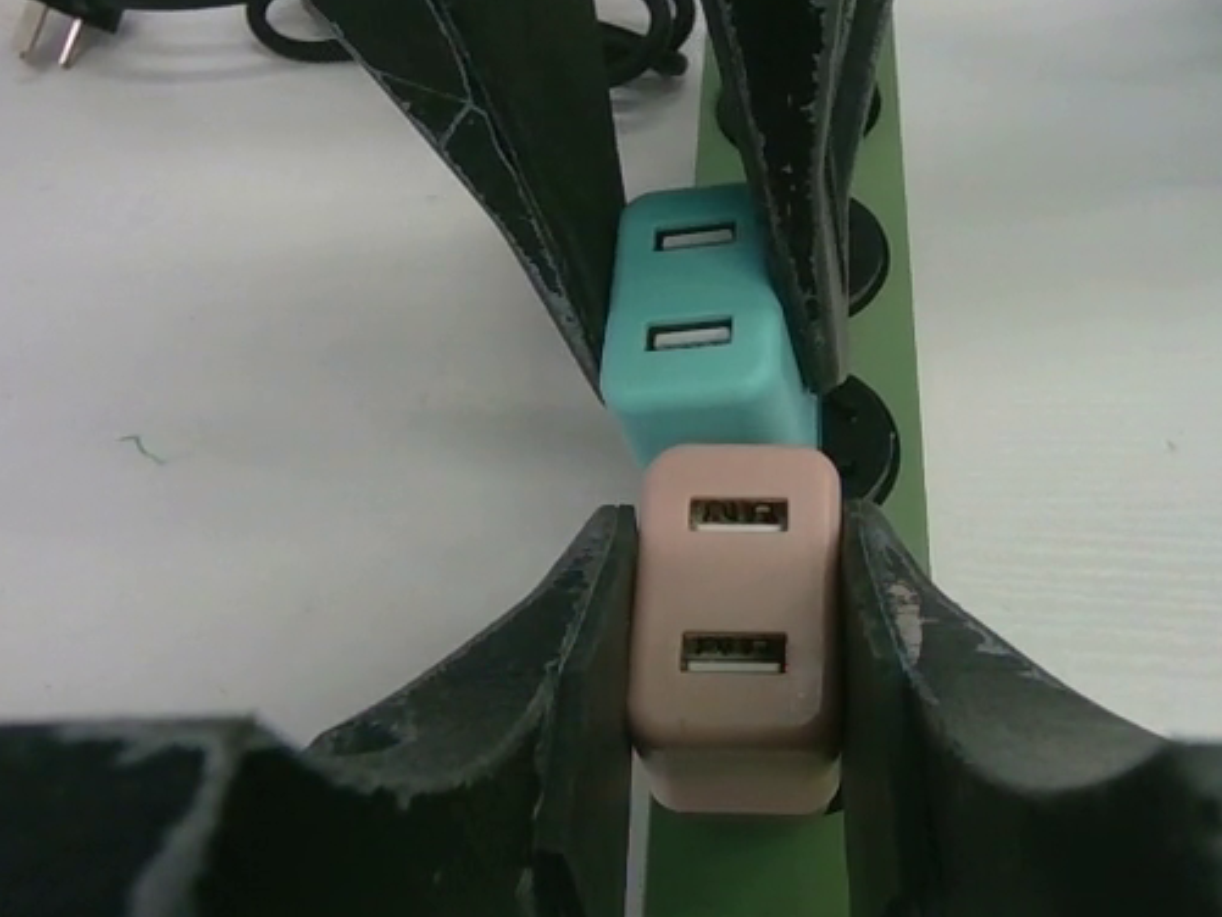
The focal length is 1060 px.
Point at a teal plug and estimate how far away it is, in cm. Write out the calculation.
Pixel: (698, 354)
Edges: (606, 333), (781, 313)
Apparent span = sqrt((781 - 606)**2 + (333 - 313)**2) = 176 px
Actual span ~ 2.4 cm
Distance = focal length * actual span / apparent span = 1060 * 2.4 / 176 = 14.5 cm
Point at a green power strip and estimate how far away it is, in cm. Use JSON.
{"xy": [742, 876], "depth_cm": 15.2}
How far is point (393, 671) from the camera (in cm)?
22.7
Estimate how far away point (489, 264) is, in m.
0.30
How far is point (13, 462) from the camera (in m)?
0.27
